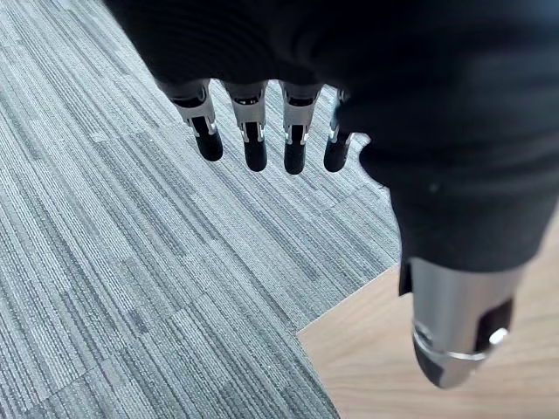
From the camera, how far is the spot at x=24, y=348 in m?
0.389

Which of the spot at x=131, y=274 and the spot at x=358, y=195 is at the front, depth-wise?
spot at x=131, y=274

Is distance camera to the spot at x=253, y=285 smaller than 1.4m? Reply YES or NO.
YES

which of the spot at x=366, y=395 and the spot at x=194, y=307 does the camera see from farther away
spot at x=194, y=307

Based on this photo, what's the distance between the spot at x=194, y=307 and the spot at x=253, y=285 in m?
0.126

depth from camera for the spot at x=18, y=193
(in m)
0.516

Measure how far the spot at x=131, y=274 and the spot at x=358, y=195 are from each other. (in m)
0.661

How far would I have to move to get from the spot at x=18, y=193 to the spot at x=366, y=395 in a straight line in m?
0.709

